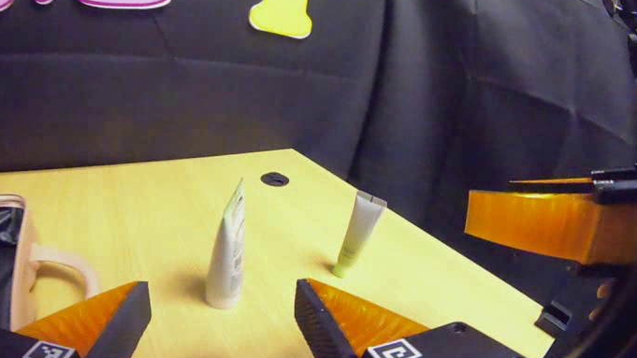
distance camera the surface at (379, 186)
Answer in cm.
85.5 centimeters
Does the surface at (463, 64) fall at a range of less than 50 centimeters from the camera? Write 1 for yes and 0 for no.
0
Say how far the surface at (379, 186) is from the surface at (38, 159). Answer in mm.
825 millimeters
